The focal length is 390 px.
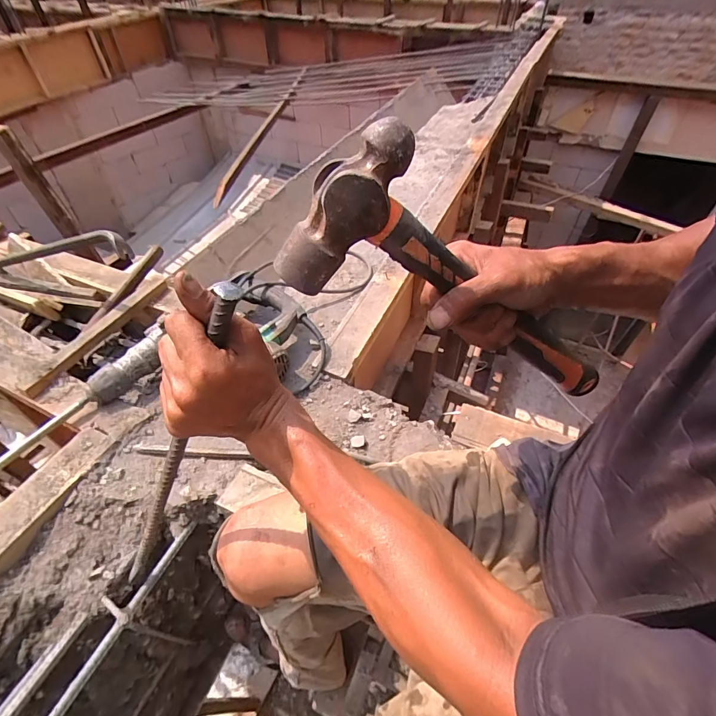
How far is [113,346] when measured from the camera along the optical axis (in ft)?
2.936

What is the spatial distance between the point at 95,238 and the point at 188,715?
0.844 meters

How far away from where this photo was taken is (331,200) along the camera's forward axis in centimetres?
23.5

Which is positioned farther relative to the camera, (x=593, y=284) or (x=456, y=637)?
(x=593, y=284)

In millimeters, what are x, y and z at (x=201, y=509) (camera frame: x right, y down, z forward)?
(-226, 220, 568)

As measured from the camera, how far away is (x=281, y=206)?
128.5cm

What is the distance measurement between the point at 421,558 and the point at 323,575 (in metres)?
0.187

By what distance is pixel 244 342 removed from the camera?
0.294m

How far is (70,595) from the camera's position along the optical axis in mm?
507

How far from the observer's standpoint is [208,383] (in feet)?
0.870

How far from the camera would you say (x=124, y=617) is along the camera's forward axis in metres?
0.493

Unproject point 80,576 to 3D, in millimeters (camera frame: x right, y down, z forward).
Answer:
(-366, 288, 518)

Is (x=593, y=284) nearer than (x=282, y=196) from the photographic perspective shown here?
Yes

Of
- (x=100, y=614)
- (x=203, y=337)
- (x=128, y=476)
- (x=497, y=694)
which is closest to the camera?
(x=497, y=694)

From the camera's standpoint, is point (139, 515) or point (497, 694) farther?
point (139, 515)

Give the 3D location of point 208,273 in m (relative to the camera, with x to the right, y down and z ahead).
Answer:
(-0.425, -0.241, 1.114)

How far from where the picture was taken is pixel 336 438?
0.635 m

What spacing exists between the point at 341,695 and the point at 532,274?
0.810m

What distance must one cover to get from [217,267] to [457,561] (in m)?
1.056

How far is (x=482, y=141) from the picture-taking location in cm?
137.3

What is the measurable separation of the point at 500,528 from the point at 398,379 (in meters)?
0.754

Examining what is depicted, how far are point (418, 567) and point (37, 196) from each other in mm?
1640

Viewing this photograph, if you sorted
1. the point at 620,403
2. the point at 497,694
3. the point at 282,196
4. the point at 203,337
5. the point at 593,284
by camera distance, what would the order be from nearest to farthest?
the point at 497,694 < the point at 203,337 < the point at 620,403 < the point at 593,284 < the point at 282,196
